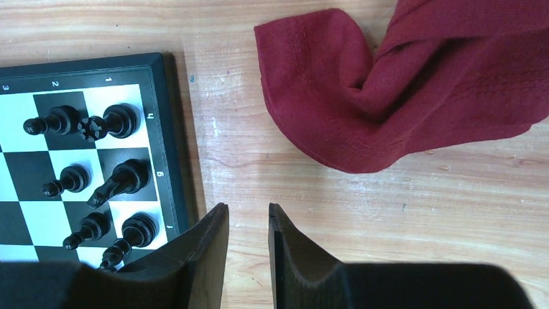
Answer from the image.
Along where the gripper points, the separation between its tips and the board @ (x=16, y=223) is 2.0 centimetres.
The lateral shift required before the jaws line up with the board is 15.2 centimetres left.
